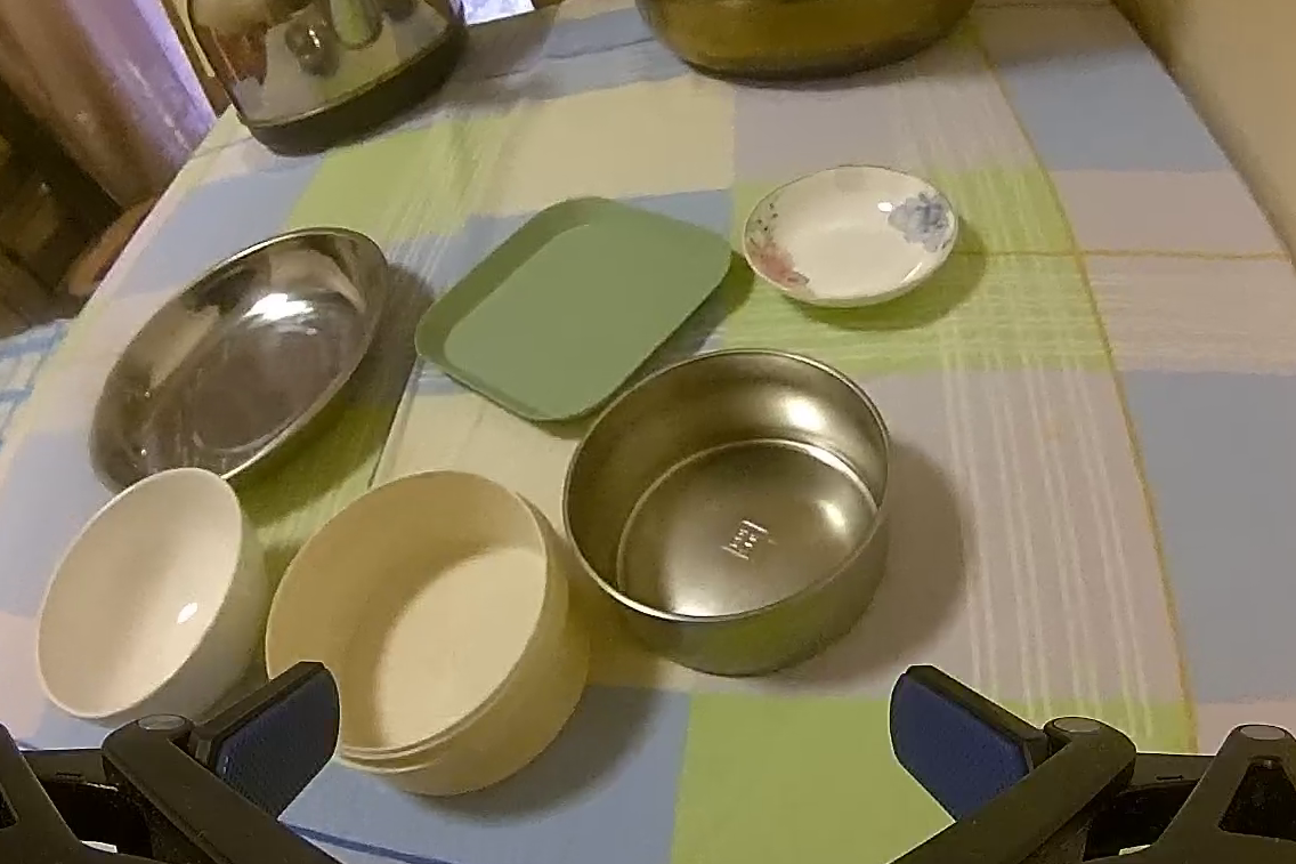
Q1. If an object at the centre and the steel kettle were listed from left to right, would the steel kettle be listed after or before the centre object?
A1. before

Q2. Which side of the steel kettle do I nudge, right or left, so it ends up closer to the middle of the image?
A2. left

